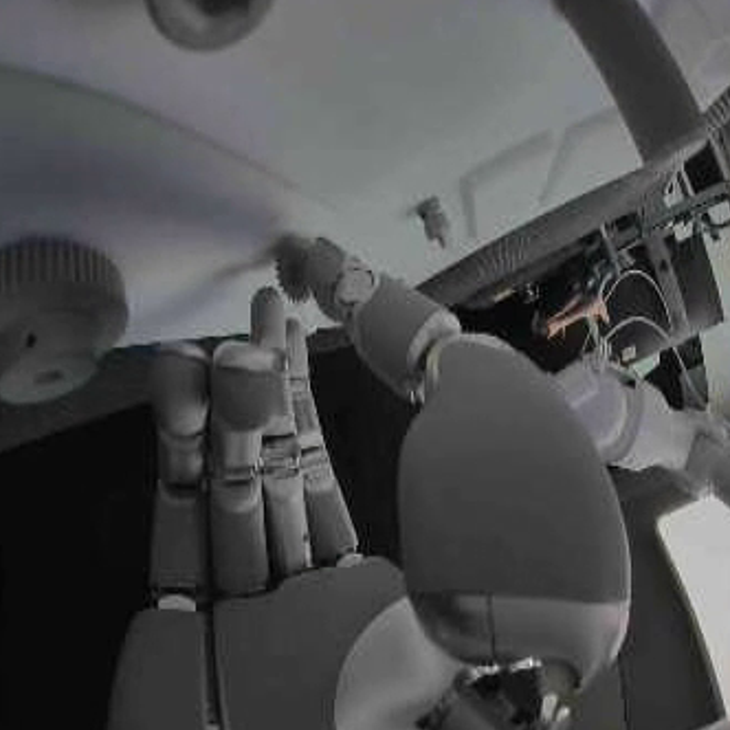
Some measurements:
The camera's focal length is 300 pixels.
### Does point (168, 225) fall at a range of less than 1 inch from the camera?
Nope

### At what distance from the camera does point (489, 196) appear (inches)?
Around 6 inches

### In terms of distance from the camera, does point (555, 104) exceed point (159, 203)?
Yep

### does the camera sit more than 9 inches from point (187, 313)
Nope

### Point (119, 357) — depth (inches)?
Around 5 inches

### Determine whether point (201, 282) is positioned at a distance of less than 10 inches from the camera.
Yep

